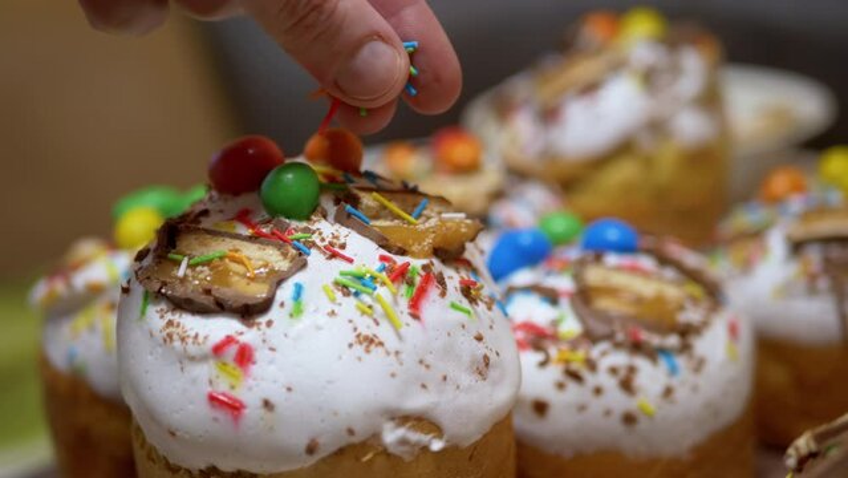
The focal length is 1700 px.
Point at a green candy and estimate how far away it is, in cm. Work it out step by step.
Location: (291, 191)
Edge pixels: (262, 198), (320, 183)
Apparent span = sqrt((320 - 262)**2 + (198 - 183)**2) = 60 px
Real span ~ 1.1 cm
Depth = focal length * real span / apparent span = 1700 * 1.1 / 60 = 31.2 cm
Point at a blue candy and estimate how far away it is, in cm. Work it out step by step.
Location: (518, 251)
Edge pixels: (489, 266), (547, 238)
Apparent span = sqrt((547 - 489)**2 + (266 - 238)**2) = 64 px
Real span ~ 1.5 cm
Depth = focal length * real span / apparent span = 1700 * 1.5 / 64 = 39.8 cm
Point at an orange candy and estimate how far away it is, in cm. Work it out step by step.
Location: (336, 149)
Edge pixels: (307, 142), (361, 156)
Apparent span = sqrt((361 - 307)**2 + (156 - 142)**2) = 56 px
Real span ~ 1.0 cm
Depth = focal length * real span / apparent span = 1700 * 1.0 / 56 = 30.4 cm
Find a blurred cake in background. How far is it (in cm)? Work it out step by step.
Location: (624, 122)
Edge pixels: (512, 77), (725, 167)
Apparent span = sqrt((725 - 512)**2 + (167 - 77)**2) = 231 px
Real span ~ 6.9 cm
Depth = focal length * real span / apparent span = 1700 * 6.9 / 231 = 50.8 cm
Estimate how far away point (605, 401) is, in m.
0.35
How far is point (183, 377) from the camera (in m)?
0.29
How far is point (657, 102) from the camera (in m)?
0.50
